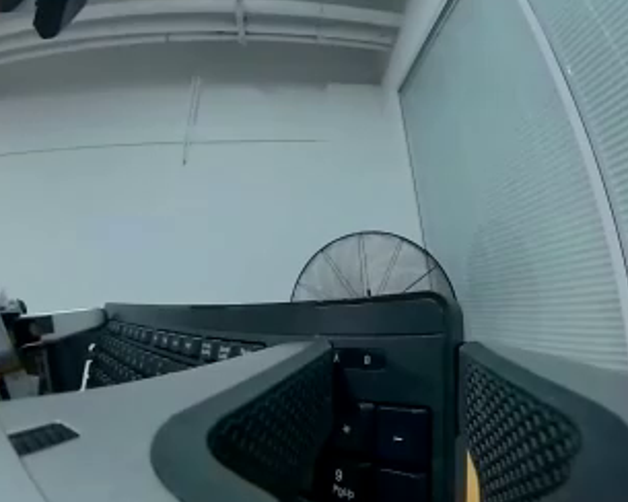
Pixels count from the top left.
Distance (the surface at (353, 75), the surface at (598, 317))	1.74 metres
Distance (the surface at (507, 309), the surface at (431, 276))	0.52 metres
Distance (the surface at (361, 192), the surface at (235, 194))	0.63 metres
the surface at (361, 192) behind the surface at (598, 317) (depth)	1.08 metres
further back: the surface at (431, 276) or the surface at (507, 309)	the surface at (431, 276)
camera depth of the surface at (320, 5)	1.25 metres
the surface at (353, 75) depth estimate	1.67 metres
